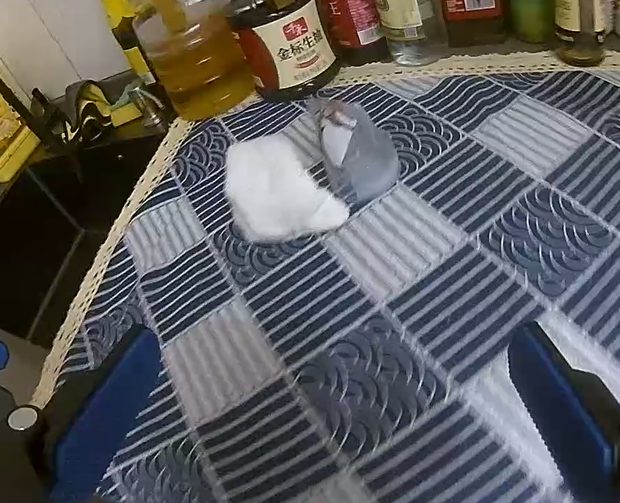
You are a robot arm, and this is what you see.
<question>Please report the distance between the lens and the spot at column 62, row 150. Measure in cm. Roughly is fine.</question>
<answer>About 62 centimetres.</answer>
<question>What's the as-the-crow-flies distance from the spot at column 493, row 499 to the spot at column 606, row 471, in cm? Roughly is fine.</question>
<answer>They're about 15 centimetres apart.</answer>
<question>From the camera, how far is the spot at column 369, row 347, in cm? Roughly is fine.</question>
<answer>That's 25 centimetres.</answer>
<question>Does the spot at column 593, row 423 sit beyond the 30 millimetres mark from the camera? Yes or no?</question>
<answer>Yes.</answer>
